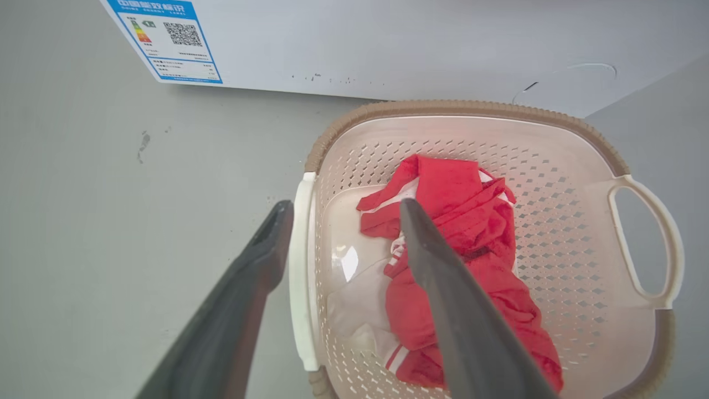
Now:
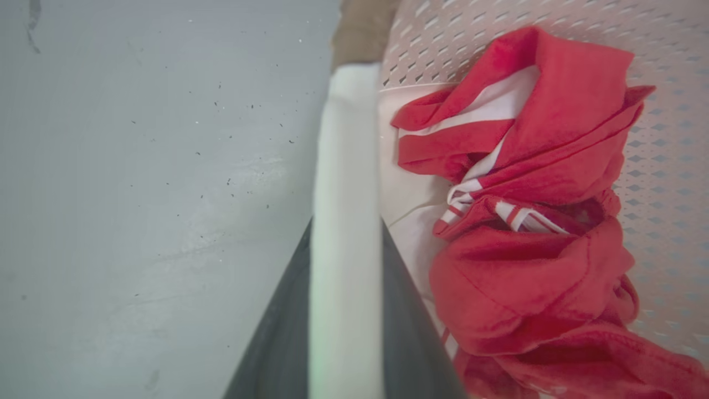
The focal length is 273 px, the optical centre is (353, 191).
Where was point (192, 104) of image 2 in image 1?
[229, 197]
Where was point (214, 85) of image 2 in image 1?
[244, 186]
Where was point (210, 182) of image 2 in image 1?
[234, 249]
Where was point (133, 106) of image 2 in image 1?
[189, 199]
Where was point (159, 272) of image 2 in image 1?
[187, 316]
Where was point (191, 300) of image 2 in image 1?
hidden
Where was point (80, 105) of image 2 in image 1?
[153, 197]
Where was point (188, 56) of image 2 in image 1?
[230, 169]
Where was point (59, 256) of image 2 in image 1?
[112, 304]
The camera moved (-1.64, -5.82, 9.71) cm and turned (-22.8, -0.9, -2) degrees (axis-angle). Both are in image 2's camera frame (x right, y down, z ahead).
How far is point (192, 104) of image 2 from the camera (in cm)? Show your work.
In image 1: (229, 197)
Lens distortion: small
With the camera's turn undone = (229, 197) rotated by (22.8, 0.9, 2) degrees = (227, 79)
Shift in x = 227 - 192 = 35 px
Pixels from centre = 227 - 353 = -126 px
Depth = (focal length * move right - pixels from centre * move ahead) / shift = (273 * (-1.64) - (-126) * 9.71) / 35 = (-447.72 - (-1223.46)) / 35 = 775.74 / 35 = 22.2 cm
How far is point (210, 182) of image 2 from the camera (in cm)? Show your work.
In image 1: (234, 249)
Lens distortion: small
With the camera's turn undone = (234, 249) rotated by (22.8, 0.9, 2) degrees = (239, 135)
Shift in y = 135 - 182 = -47 px
Pixels from centre = 135 - 191 = -56 px
Depth = (focal length * move down - pixels from centre * move ahead) / shift = (273 * (-5.82) - (-56) * 9.71) / (-47) = (-1588.86 - (-543.76)) / (-47) = -1045.1 / (-47) = 22.2 cm
